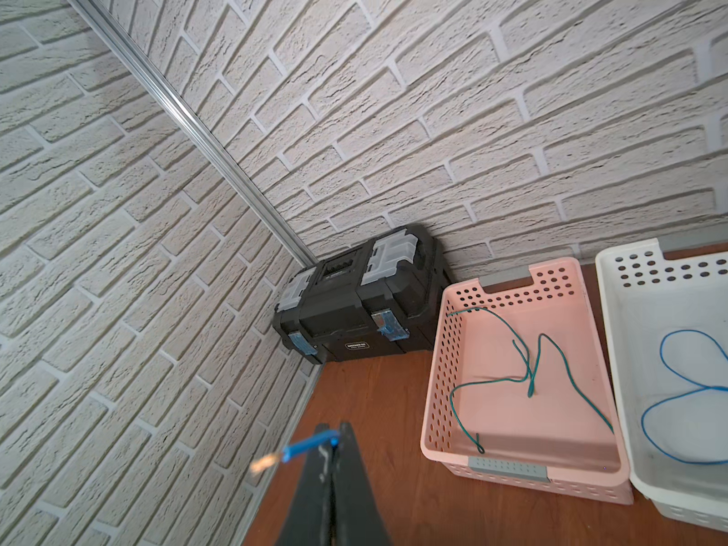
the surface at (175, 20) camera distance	0.568 m
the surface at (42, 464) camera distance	0.443 m
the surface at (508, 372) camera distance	0.508 m
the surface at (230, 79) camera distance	0.617 m
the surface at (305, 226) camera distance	0.842 m
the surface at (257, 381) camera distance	0.732 m
